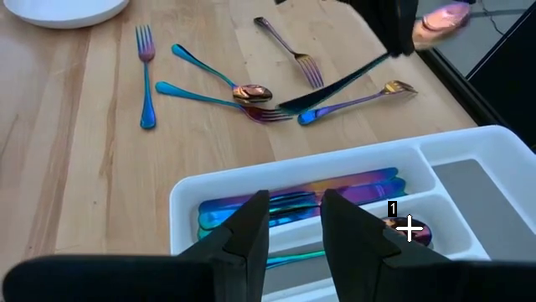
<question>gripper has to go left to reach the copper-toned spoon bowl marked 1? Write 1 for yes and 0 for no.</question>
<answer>0</answer>
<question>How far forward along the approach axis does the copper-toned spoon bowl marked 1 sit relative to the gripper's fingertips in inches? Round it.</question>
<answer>5 inches.</answer>
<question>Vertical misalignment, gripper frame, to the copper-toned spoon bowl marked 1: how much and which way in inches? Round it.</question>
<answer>4 inches down.</answer>
